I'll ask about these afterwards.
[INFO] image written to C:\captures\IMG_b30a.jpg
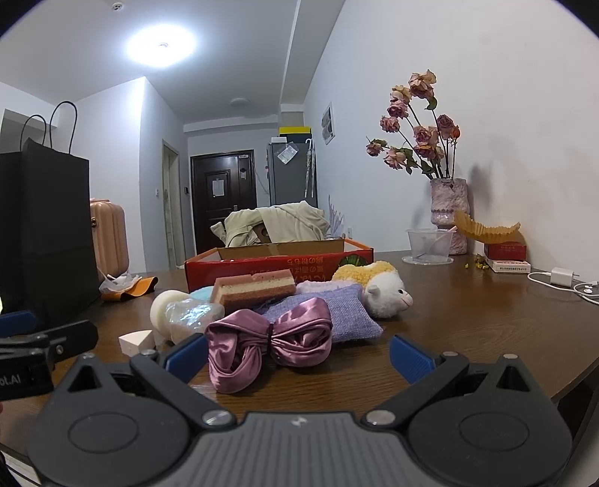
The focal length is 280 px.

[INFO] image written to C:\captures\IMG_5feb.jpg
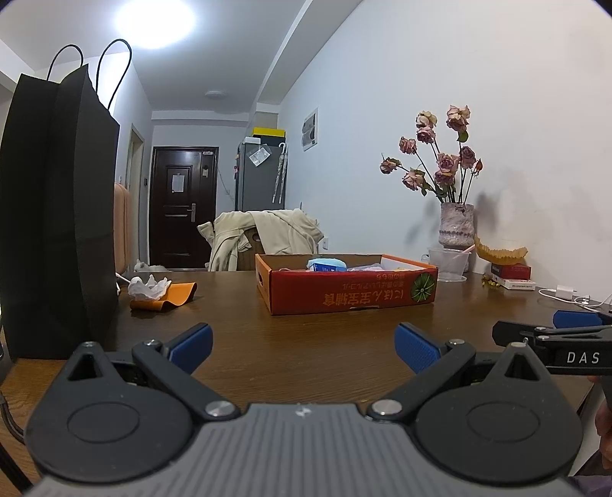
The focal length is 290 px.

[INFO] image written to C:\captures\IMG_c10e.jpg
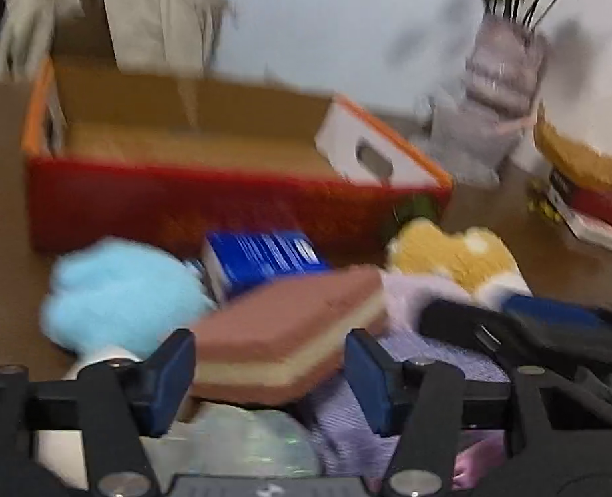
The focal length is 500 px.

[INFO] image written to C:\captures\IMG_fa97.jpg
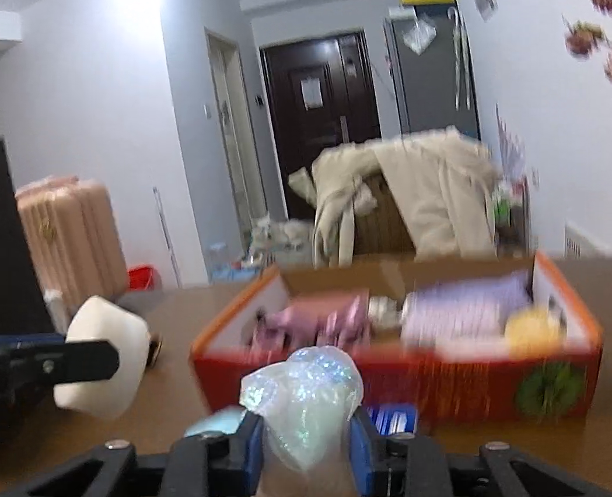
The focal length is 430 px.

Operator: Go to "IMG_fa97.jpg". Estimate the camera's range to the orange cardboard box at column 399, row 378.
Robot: 0.30m
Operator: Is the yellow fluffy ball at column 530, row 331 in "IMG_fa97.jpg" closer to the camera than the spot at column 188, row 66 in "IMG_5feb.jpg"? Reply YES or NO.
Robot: YES
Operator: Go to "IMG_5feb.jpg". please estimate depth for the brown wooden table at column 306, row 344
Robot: 0.34m
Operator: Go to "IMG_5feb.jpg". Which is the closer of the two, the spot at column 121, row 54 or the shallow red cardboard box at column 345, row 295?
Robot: the shallow red cardboard box at column 345, row 295
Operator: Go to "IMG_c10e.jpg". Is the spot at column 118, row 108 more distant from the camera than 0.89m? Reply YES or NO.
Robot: NO
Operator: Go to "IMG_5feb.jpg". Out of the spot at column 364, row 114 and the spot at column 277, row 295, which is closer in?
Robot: the spot at column 277, row 295
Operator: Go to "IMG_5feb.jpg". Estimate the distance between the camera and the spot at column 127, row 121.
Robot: 2.67m
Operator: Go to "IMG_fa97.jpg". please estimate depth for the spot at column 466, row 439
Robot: 0.28m
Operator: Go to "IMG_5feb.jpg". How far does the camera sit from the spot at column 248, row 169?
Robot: 3.15m
